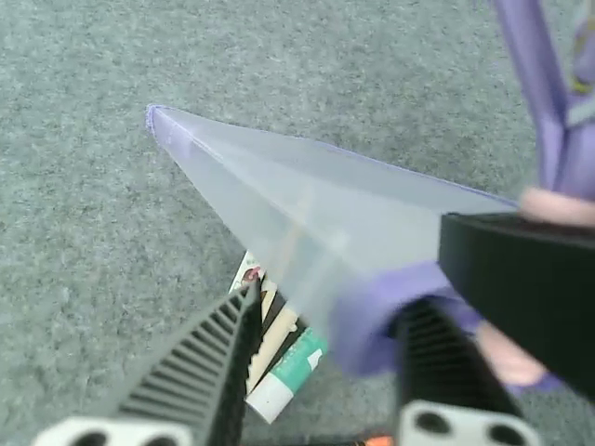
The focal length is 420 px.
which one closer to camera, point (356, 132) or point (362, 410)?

Going with point (362, 410).

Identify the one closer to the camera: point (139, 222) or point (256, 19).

Point (139, 222), I think.

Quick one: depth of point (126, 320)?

Point (126, 320) sits about 25.3 cm away.

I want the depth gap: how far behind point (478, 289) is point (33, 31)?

About 23.4 cm further away.

